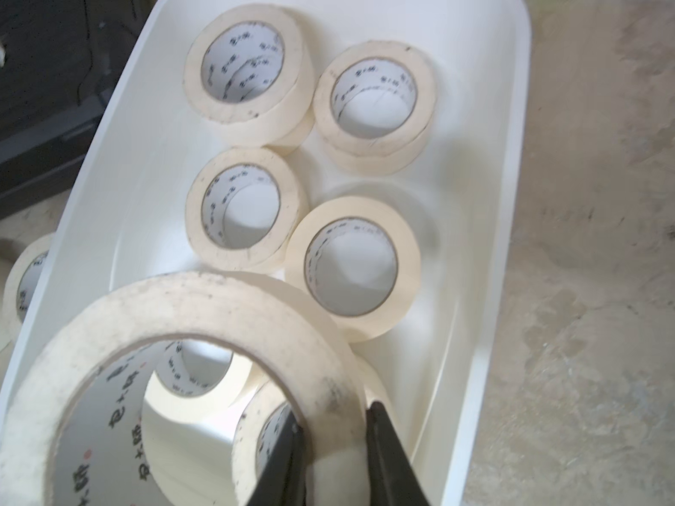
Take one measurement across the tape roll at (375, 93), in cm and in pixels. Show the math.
Actual size ≈ 12.2 cm
Opposite edges: (360, 173), (385, 41)
Apparent size = sqrt((385 - 360)^2 + (173 - 41)^2) = 134 px
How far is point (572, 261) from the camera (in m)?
0.25
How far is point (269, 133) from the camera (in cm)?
26.4
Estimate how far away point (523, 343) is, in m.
0.25
